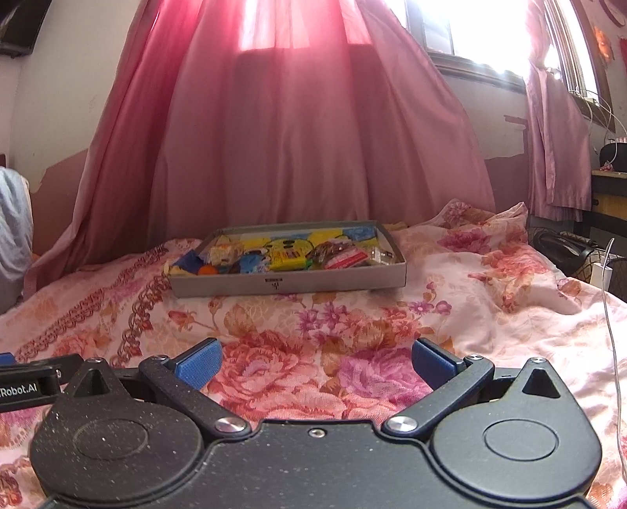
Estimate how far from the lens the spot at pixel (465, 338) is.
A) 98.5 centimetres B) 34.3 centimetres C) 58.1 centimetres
B) 34.3 centimetres
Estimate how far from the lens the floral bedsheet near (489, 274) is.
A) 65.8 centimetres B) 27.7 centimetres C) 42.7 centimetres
C) 42.7 centimetres
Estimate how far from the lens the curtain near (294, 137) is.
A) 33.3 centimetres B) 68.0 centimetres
B) 68.0 centimetres
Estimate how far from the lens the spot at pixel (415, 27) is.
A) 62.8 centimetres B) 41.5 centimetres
A) 62.8 centimetres
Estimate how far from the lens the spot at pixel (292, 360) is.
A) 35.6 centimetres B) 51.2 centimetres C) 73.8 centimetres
A) 35.6 centimetres
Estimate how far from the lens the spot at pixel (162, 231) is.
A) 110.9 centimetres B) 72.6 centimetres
B) 72.6 centimetres
